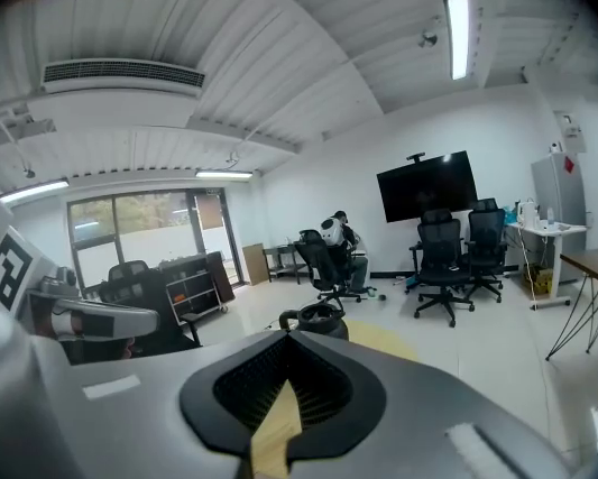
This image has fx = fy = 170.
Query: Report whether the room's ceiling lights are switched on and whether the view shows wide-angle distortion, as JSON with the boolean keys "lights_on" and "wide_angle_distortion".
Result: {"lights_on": true, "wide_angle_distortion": true}
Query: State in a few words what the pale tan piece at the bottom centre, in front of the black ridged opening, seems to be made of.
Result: Wood, or something wood-like
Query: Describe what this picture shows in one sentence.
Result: A wide-angle view of a white-walled office or workshop with black swivel chairs, a wall-mounted screen, a person near the back, and grey and black robotic equipment in the foreground.
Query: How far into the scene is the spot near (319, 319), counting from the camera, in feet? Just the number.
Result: 1
